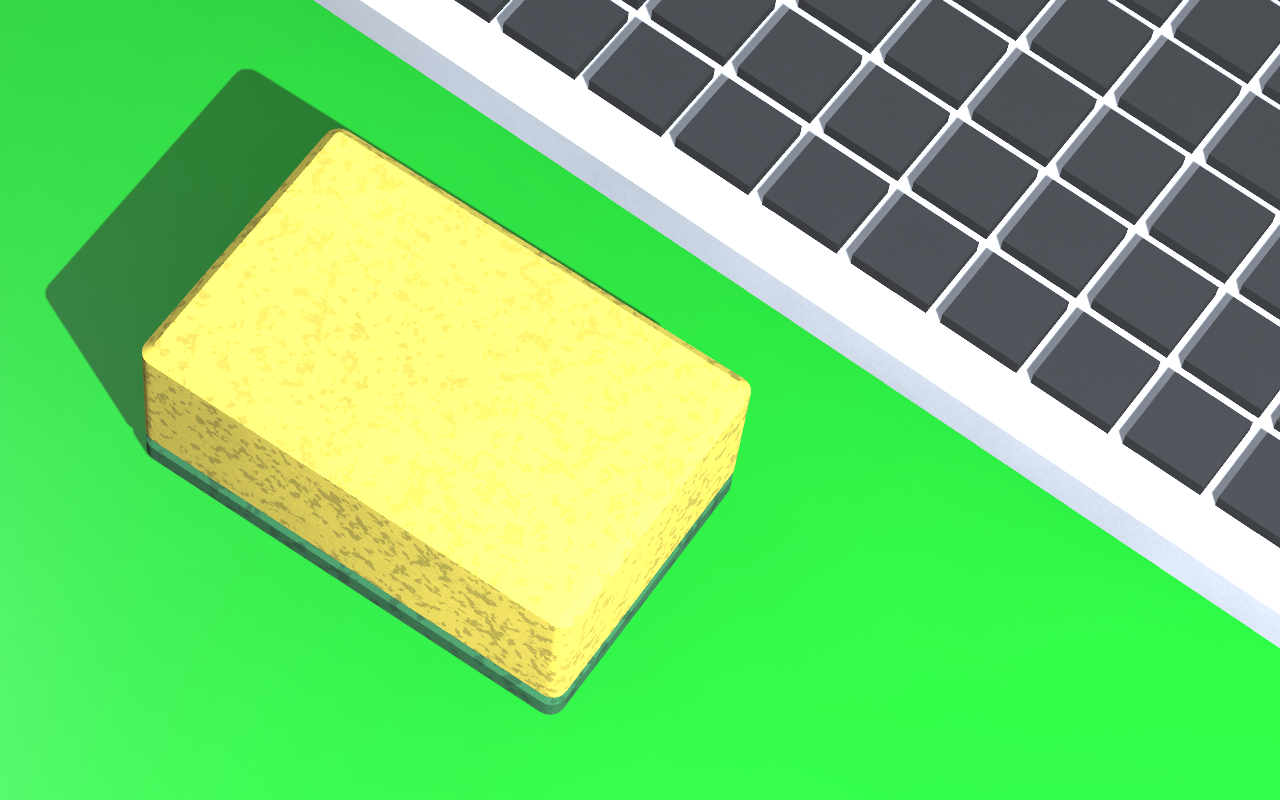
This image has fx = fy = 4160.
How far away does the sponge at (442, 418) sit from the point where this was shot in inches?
26.7 in
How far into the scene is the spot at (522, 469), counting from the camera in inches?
26.6 in
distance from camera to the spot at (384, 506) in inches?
26.4 in
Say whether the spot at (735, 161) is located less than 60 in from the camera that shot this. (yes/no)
yes
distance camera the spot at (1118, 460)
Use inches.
28.0 in
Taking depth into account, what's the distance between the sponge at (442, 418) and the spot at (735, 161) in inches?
3.3 in
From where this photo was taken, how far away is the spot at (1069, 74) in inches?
29.4 in
